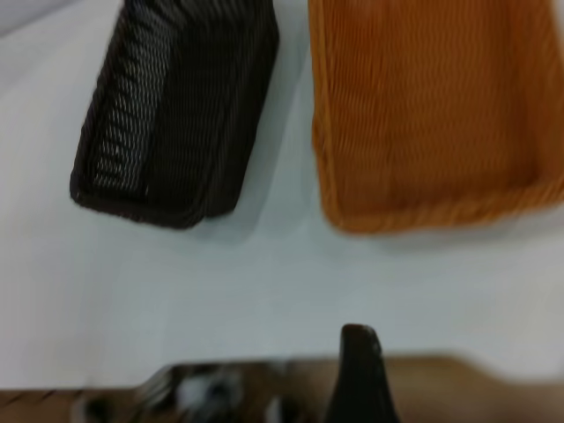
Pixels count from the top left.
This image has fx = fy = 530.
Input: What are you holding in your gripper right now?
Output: The gripper doesn't appear to be holding anything.
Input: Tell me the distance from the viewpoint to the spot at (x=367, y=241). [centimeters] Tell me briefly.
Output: About 51 cm.
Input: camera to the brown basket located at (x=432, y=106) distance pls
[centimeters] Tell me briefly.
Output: Close to 50 cm.
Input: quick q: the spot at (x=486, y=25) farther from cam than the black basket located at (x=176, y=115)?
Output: No
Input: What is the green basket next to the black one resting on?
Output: It's orange-brown, not green, and on a white surface.
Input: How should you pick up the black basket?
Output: Grip it gently by its rim.
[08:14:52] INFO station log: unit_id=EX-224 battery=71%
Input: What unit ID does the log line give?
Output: The unit ID in the log line is EX-224.
